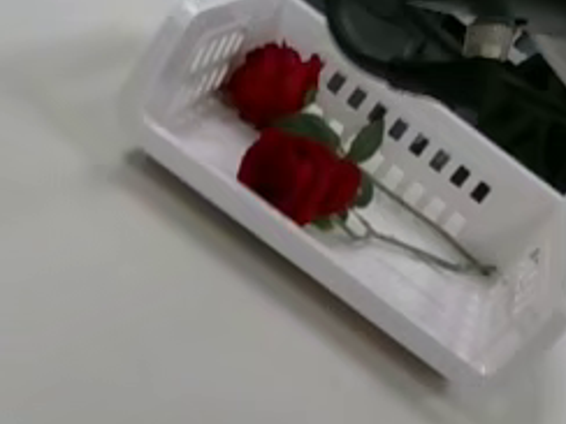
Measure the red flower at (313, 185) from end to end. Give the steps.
Physical span ≈ 8.8 cm
Edge pixels: (252, 146), (348, 208)
Span in pixels = √((348 − 252)² + (208 − 146)²) = 114 px
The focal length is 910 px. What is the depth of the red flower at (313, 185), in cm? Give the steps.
Distance from the camera = focal length × physical span / span in pixels = 910 × 8.8 / 114 = 70.2 cm
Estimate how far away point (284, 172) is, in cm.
68.9
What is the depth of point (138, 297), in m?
0.567
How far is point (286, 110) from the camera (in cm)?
82.1
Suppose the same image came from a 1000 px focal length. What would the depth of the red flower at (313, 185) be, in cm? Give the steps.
Distance from the camera = focal length × physical span / span in pixels = 1000 × 8.8 / 114 = 77.2 cm
